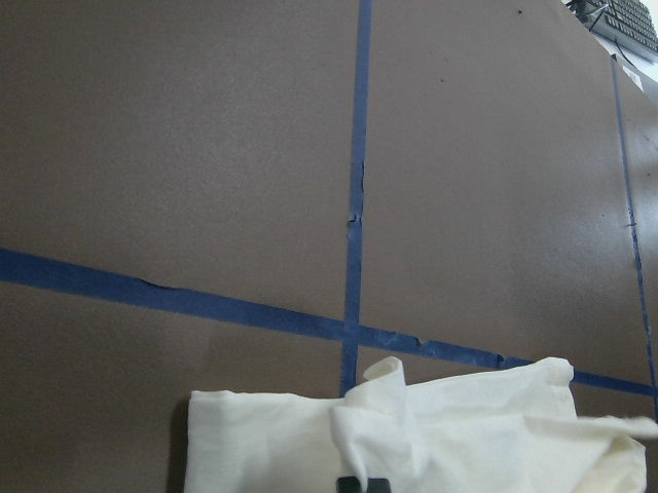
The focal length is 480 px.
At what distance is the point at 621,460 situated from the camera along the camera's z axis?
320mm

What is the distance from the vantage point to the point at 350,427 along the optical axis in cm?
18.0

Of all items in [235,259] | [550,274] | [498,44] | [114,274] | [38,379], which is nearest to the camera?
[38,379]

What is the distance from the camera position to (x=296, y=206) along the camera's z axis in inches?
8.86

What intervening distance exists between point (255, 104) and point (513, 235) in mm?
218

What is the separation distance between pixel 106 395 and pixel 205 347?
38 millimetres

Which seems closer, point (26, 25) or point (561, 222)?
point (26, 25)

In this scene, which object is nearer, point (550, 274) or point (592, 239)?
point (550, 274)

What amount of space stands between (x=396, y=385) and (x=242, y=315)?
0.069 m

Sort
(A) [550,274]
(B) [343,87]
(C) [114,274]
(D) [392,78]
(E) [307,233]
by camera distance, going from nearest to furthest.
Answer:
(C) [114,274], (E) [307,233], (B) [343,87], (D) [392,78], (A) [550,274]

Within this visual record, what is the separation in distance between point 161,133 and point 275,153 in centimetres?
5.3

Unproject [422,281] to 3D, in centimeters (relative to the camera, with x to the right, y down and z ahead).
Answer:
(5.3, 1.9, 27.2)

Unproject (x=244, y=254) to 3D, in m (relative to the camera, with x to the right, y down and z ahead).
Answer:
(-0.036, 0.002, 0.202)

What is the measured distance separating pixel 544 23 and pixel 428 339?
1.244ft

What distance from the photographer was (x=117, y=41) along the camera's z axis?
18.6cm

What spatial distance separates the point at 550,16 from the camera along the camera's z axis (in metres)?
0.489

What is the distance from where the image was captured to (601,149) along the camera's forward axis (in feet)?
1.650

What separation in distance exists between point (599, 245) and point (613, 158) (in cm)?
13.4

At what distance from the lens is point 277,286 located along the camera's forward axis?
209mm

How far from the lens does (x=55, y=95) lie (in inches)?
6.58

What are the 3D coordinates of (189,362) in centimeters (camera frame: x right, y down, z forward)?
(-5.2, 4.2, 17.7)

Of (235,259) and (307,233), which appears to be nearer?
(235,259)

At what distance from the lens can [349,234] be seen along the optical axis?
24.3 cm
